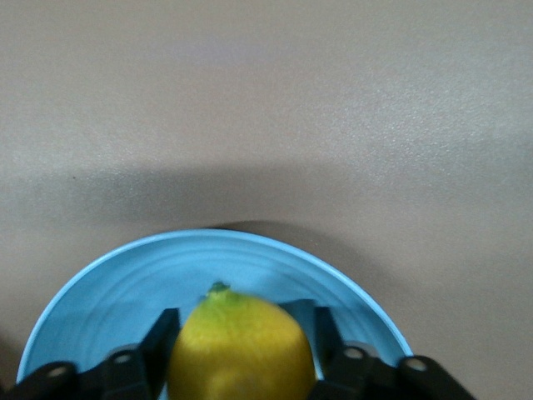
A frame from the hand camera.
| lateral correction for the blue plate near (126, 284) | Left |
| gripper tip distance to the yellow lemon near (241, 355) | 48 mm |
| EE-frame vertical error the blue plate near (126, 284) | Up 16 mm |
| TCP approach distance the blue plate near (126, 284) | 6 mm |
